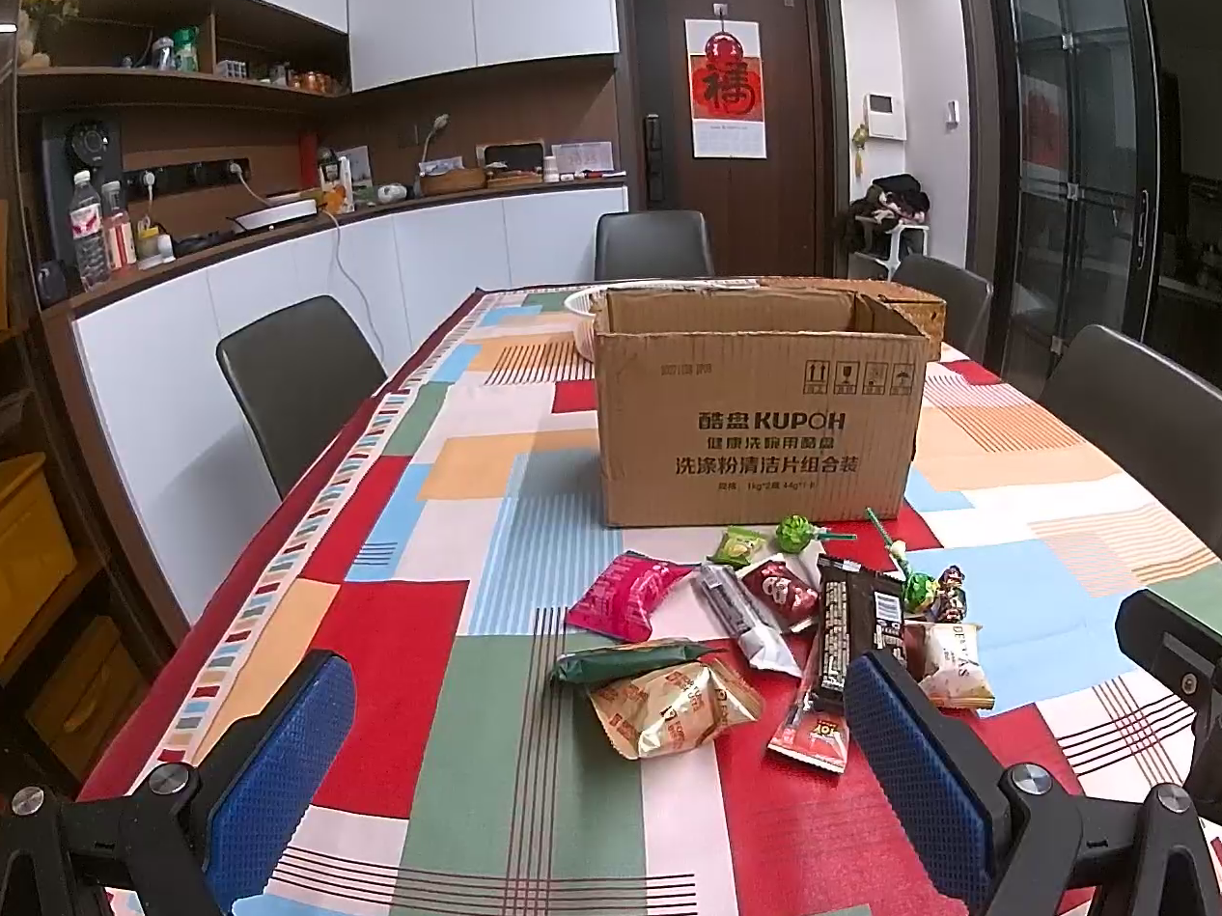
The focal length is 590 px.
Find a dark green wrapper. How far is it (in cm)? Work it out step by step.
Location: (625, 662)
Edge pixels: (551, 674), (711, 649)
Size in the image = sqrt((711 - 551)^2 + (674 - 649)^2) = 162 px
Physical size: about 7.9 cm
Distance = focal length * physical size / size in the image = 590 * 7.9 / 162 = 28.8 cm
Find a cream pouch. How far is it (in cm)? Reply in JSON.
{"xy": [954, 665], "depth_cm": 26.3}
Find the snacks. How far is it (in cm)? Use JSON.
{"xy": [761, 631], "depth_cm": 31.8}
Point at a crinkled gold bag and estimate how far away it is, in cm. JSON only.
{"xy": [674, 704], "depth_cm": 25.4}
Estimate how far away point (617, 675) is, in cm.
28.3
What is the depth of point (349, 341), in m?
1.078
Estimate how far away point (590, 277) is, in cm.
214.3
